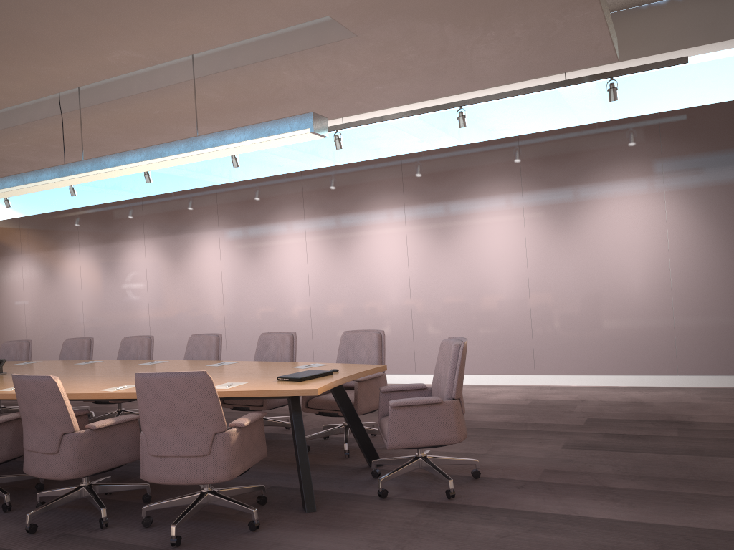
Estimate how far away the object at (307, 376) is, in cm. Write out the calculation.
Edges: (281, 380), (332, 369)
Actual size ≈ 35.9 cm
Size in pixels = √((332 − 281)² + (380 − 369)²) = 52 px
Focal length ≈ 640 px
Distance = focal length × actual size ÷ size in pixels = 640 × 35.9 ÷ 52 = 441.8 cm
